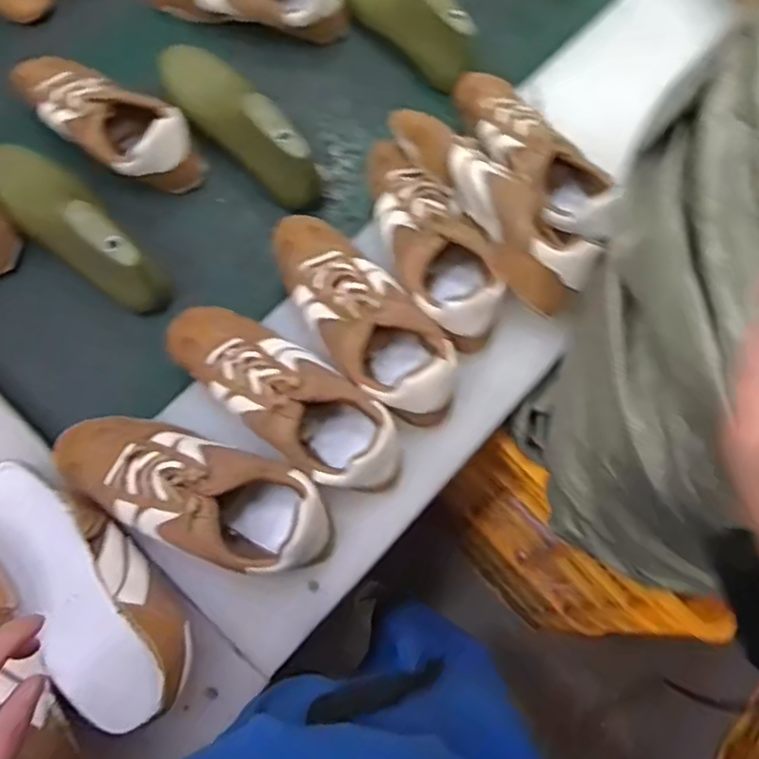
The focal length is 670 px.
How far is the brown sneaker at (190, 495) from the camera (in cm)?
57.1
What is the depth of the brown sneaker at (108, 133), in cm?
77.4
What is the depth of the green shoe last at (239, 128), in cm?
77.0
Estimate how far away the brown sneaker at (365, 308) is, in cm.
64.7
